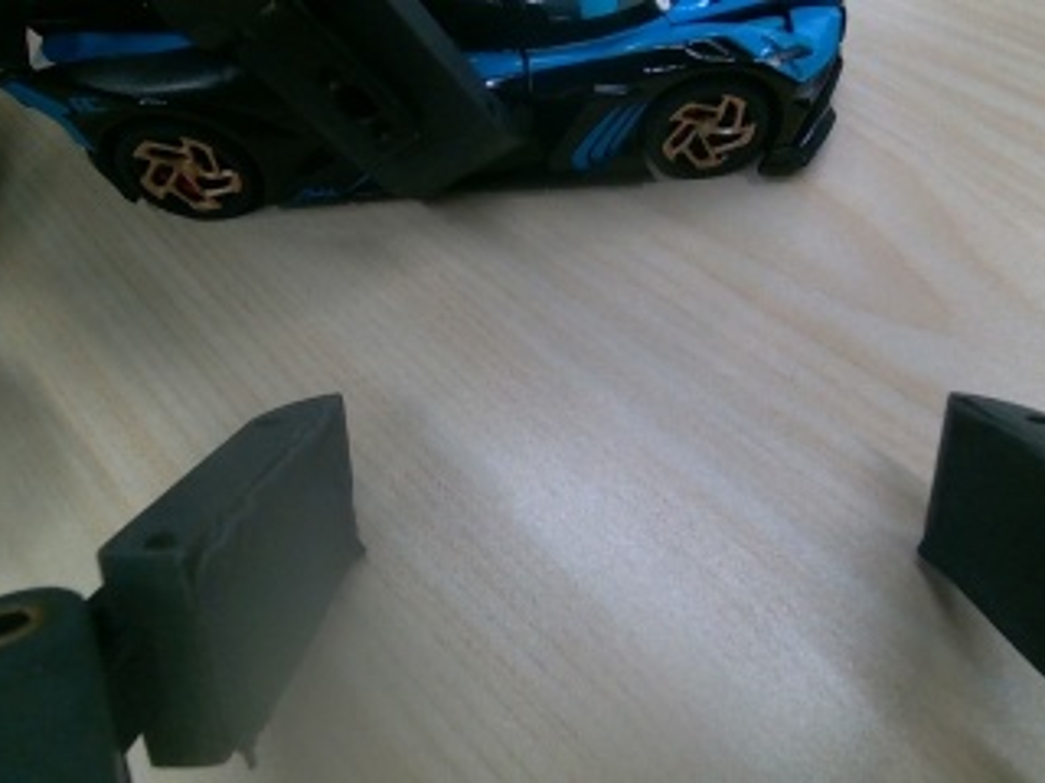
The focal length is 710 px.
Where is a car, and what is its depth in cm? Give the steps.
Pixel: (223, 125)
Endpoints: (37, 109), (831, 109)
Span in the image = 831 − 37 = 794 px
Actual span ≈ 13.5 cm
Depth = focal length × actual span / span in the image = 710 × 13.5 / 794 = 12.1 cm
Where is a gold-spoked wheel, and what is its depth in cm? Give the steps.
Pixel: (710, 122)
Endpoints: (648, 130), (765, 130)
Span in the image = 765 − 648 = 117 px
Actual span ≈ 2.2 cm
Depth = focal length × actual span / span in the image = 710 × 2.2 / 117 = 13.4 cm
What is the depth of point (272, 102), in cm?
11.2
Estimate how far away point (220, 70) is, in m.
0.109
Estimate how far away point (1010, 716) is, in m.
0.089
